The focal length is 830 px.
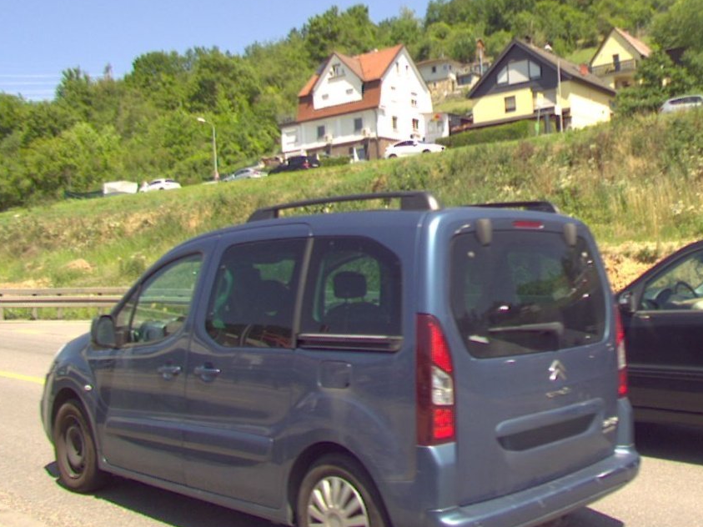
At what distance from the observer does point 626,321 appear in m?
2.75

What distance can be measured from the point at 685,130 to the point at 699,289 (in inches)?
1311

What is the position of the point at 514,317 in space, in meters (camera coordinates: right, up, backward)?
(0.64, -0.20, -3.18)

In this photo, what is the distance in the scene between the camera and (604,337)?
110 inches

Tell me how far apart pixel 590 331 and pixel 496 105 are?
67769mm

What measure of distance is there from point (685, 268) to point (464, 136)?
6191 centimetres

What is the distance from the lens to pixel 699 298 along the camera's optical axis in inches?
103

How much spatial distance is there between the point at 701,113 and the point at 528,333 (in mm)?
34040

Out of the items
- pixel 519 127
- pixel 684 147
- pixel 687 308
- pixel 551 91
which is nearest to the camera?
pixel 687 308

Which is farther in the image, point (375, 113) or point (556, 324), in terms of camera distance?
point (375, 113)

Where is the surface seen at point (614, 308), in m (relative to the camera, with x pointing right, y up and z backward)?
(0.91, -0.15, -2.78)

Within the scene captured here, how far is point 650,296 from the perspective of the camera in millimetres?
2745

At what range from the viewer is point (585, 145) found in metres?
35.7

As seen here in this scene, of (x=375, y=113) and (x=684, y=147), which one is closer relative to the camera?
(x=684, y=147)

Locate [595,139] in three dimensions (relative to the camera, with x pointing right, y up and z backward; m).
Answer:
(10.81, 5.30, -35.68)

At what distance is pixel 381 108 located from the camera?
76515 mm

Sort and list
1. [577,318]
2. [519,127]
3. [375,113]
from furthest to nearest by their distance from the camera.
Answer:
[375,113], [519,127], [577,318]

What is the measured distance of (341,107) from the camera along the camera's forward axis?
79.0 m

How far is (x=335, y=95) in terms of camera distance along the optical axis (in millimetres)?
79564

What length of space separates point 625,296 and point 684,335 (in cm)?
24

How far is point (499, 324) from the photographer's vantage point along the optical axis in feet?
10.1

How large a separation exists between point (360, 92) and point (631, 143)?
46058mm

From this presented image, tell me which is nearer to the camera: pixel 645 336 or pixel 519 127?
pixel 645 336
